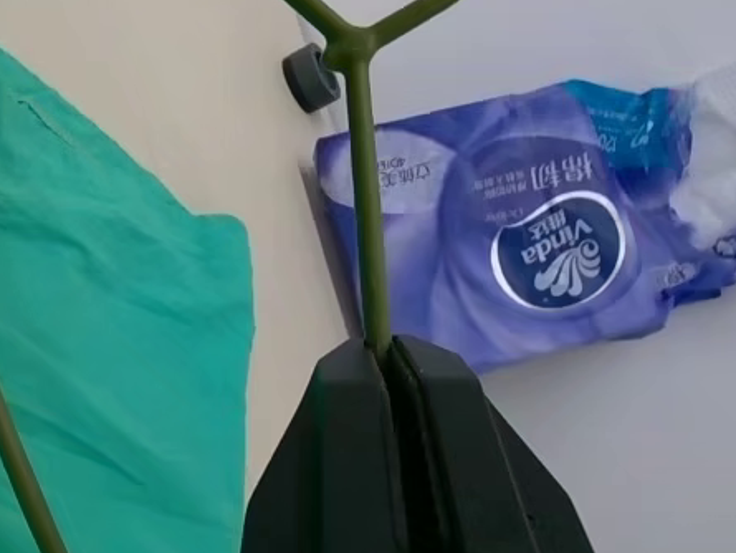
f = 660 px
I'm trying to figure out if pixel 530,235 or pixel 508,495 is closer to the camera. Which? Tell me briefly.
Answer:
Depth-wise, of pixel 530,235 and pixel 508,495, the nearer is pixel 508,495.
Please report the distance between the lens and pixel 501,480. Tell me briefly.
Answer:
The distance from the camera to pixel 501,480 is 6.7 cm.
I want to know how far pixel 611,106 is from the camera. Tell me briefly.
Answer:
The camera sees pixel 611,106 at a depth of 62.3 cm.
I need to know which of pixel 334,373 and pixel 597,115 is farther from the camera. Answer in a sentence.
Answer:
Seen from the camera, of pixel 334,373 and pixel 597,115 the further one is pixel 597,115.
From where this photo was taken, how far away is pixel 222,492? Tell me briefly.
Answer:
The picture puts pixel 222,492 at a depth of 31.9 cm.
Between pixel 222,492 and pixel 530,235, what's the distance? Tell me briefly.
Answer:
The Euclidean distance from pixel 222,492 to pixel 530,235 measures 36.1 cm.
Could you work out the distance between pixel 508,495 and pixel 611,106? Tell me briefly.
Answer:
Pixel 508,495 and pixel 611,106 are 62.1 cm apart.
